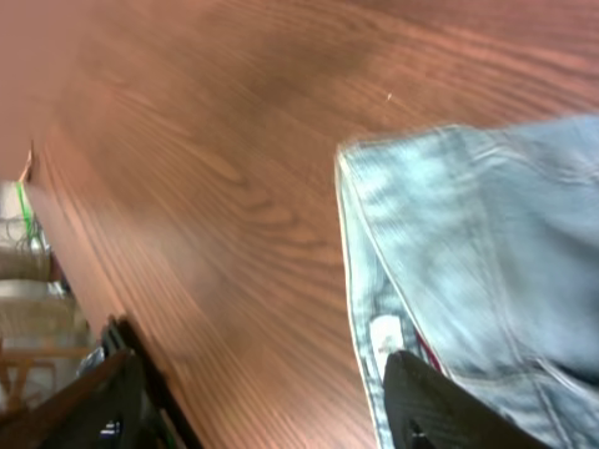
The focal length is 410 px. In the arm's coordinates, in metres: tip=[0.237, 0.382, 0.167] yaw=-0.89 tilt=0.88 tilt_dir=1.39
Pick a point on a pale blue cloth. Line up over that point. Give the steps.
Pale blue cloth: at (503, 220)
Going straight down, the gripper lands at: (449, 334)
Offset right in the image ≈ 0.031 m
Offset up in the image ≈ 0.061 m
Image right, in the arm's axes = (cos(yaw), sin(yaw)) = (cos(-0.89), sin(-0.89)) = (0.629, -0.777)
Image up, in the arm's axes = (-sin(yaw), cos(yaw)) = (0.777, 0.629)
Move = offset right × image right + offset up × image up = 0.031 × (0.629, -0.777) + 0.061 × (0.777, 0.629) = (0.067, 0.014) m
Target = tip + move = (0.237, 0.382) + (0.067, 0.014) = (0.304, 0.396) m
Length of the move = √(0.067² + 0.014²) = 0.068 m
Lined up before moving (within 0.02 m)? 0.068 ≥ 0.02, so no
